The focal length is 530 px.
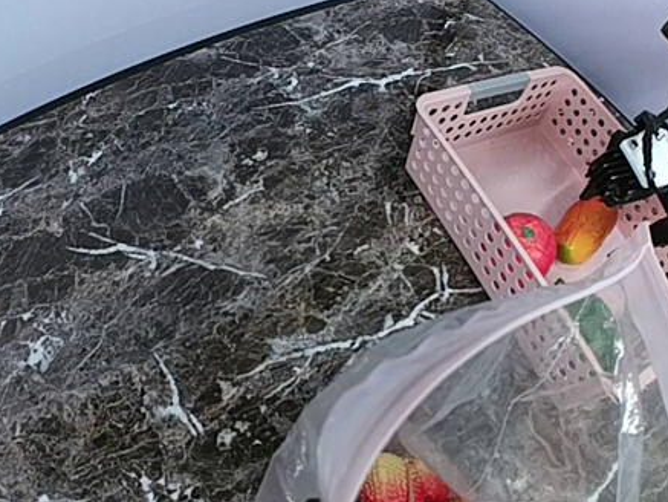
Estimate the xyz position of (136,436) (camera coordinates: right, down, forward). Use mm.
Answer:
(-140, 134, 342)

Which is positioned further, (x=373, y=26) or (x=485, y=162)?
(x=373, y=26)

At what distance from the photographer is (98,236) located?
0.415 m

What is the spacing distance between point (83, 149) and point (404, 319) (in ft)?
1.098

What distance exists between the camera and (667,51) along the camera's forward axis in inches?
22.32

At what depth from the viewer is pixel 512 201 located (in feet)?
1.627

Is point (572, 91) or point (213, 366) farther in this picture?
point (572, 91)

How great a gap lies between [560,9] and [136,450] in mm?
767

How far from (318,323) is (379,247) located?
90mm

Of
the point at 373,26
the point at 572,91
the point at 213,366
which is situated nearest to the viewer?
the point at 213,366

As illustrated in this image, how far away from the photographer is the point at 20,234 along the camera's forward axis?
1.324ft

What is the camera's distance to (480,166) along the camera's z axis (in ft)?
1.681

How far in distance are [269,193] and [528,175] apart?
0.266 metres

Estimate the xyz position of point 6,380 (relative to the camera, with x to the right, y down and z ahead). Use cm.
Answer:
(-25.1, 10.1, 34.2)

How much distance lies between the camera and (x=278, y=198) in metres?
0.461

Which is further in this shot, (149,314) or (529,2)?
(529,2)

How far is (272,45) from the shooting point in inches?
22.27

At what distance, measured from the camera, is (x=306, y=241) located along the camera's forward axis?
444 millimetres

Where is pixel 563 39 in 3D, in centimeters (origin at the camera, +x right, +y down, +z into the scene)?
(34.8, -31.7, 69.8)

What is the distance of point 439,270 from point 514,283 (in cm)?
7.5

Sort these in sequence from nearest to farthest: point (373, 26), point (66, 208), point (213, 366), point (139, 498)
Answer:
point (139, 498) < point (213, 366) < point (66, 208) < point (373, 26)

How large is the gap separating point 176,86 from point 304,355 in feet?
1.023

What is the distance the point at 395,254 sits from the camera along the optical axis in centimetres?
45.0
